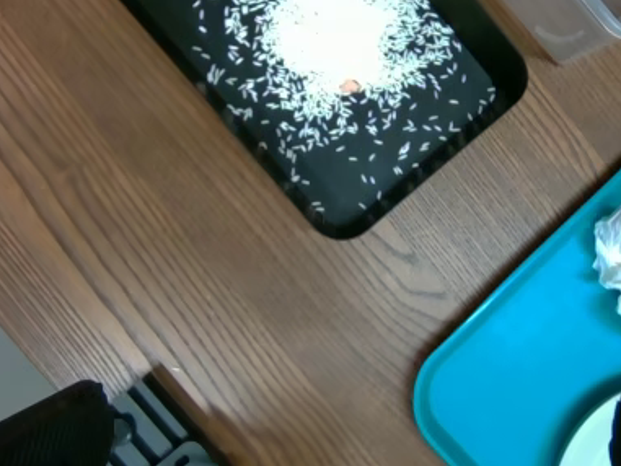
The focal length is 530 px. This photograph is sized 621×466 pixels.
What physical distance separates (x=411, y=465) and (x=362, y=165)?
229mm

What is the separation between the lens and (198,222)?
39.7 cm

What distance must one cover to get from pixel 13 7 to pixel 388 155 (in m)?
0.291

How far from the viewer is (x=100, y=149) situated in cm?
39.8

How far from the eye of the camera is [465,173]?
1.286ft

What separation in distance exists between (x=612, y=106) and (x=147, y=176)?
14.05 inches

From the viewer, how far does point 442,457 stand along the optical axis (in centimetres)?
38.2

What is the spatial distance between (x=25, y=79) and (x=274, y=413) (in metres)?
0.302

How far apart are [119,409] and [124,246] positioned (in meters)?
0.113

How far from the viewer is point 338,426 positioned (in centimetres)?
39.7

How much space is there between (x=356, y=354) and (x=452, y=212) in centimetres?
12.9

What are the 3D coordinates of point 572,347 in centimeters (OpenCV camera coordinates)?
(20.2, 8.8, 38.9)

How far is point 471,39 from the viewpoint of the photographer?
0.383 m

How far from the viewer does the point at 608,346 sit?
0.389 meters

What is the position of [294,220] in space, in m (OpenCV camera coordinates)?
(-0.011, -0.009, 0.395)

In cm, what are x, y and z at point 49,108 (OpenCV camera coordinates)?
(-18.6, -9.0, 39.8)

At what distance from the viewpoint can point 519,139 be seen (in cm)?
39.1

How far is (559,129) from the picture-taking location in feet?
1.279
